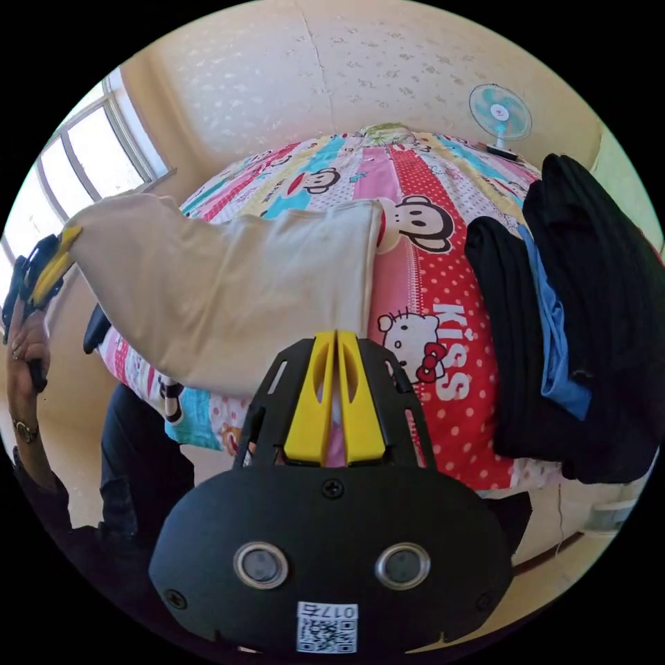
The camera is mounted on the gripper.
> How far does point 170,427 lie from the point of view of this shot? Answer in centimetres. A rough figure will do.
Roughly 24 cm.
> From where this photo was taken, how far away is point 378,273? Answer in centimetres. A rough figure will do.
28 cm from the camera.
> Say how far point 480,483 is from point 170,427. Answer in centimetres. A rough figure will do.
Close to 44 cm.
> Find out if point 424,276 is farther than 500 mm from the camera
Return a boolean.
False
